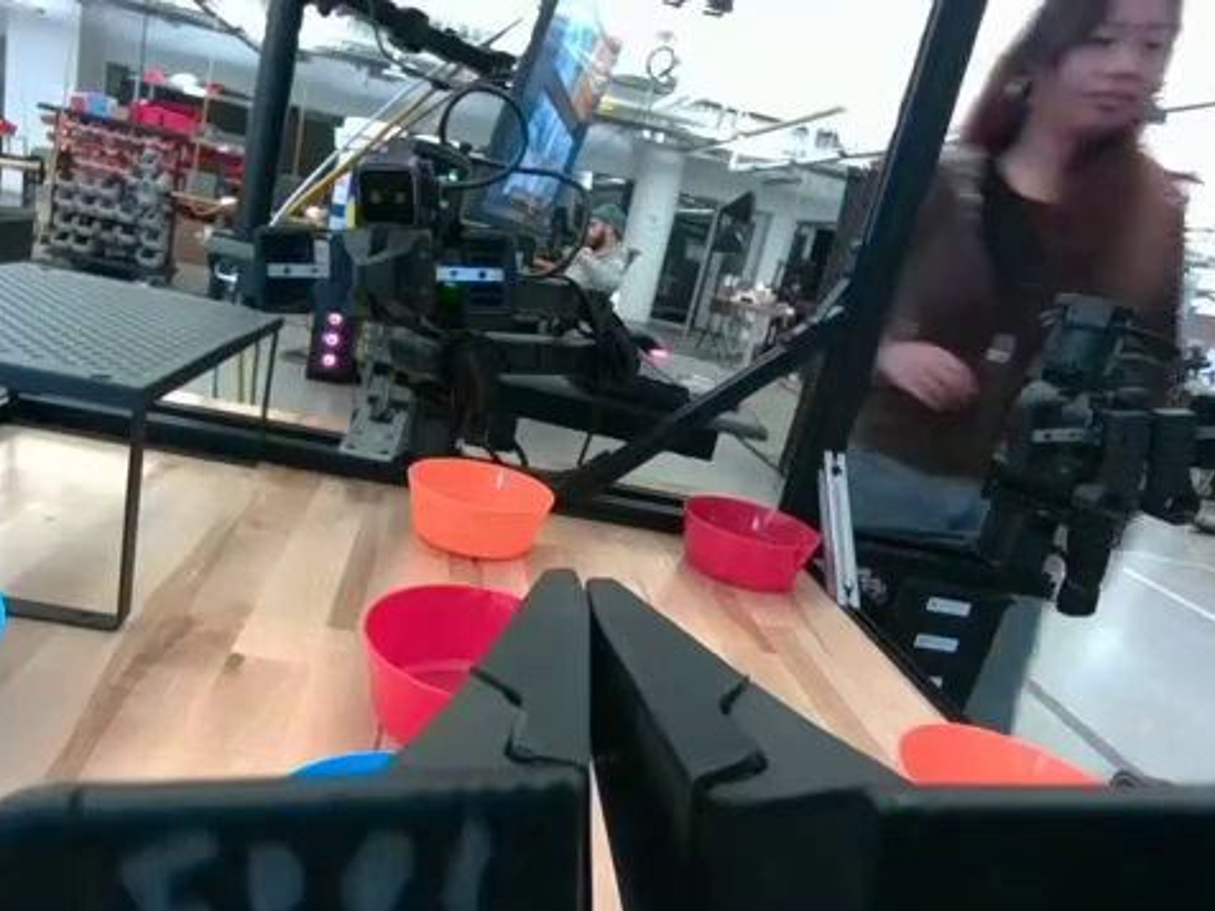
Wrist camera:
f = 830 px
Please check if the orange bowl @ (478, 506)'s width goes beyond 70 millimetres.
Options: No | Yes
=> Yes
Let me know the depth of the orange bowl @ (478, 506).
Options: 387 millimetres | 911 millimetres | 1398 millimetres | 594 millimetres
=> 594 millimetres
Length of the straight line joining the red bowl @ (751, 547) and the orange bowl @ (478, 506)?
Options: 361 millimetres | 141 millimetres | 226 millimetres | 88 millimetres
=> 226 millimetres
